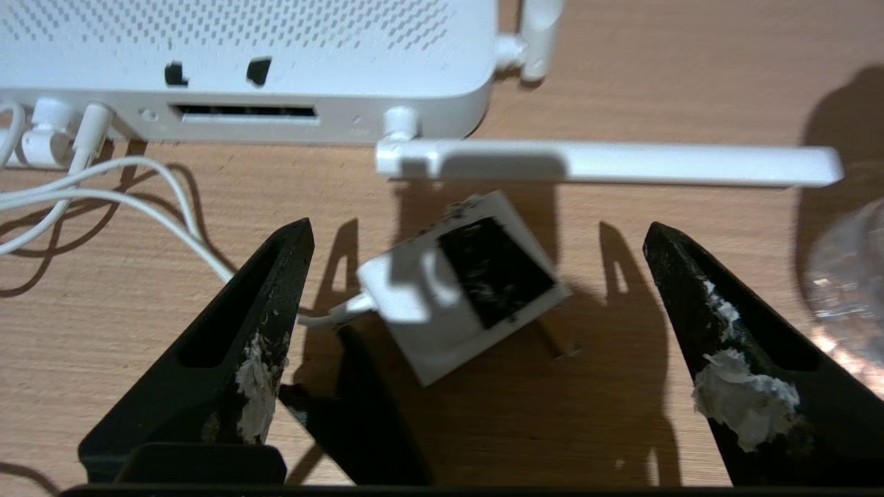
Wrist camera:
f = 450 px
how far is the pale wooden desk from the small white cube-shaped adapter in real life

13 centimeters.

Let me know whether the small white cube-shaped adapter exceeds 8 centimeters in width.

No.

